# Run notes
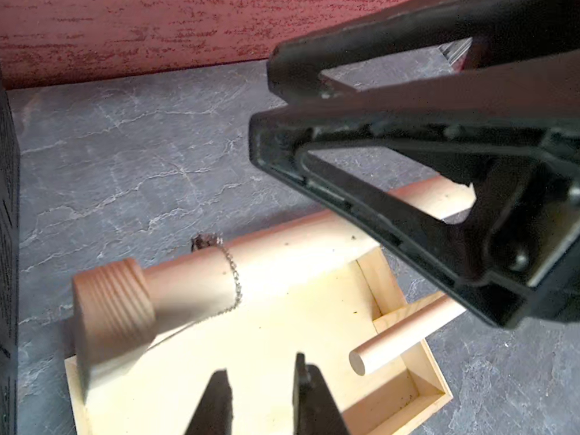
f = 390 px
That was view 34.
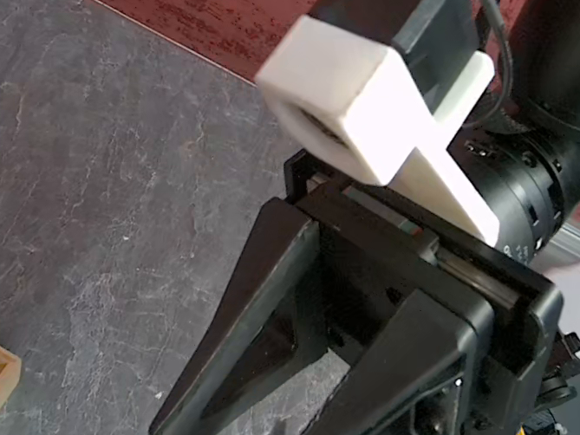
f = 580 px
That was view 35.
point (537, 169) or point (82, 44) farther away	point (82, 44)
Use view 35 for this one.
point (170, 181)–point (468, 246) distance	45.9 cm
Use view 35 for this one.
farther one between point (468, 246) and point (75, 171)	point (75, 171)
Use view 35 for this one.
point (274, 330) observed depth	22.0 cm
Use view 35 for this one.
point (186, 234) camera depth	57.9 cm
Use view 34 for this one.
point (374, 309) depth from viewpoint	43.5 cm
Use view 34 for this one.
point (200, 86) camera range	45.0 cm
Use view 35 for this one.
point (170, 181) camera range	60.5 cm
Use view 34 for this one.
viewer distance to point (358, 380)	39.6 cm
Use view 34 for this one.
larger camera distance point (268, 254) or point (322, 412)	point (268, 254)
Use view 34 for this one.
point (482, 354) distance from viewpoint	48.1 cm
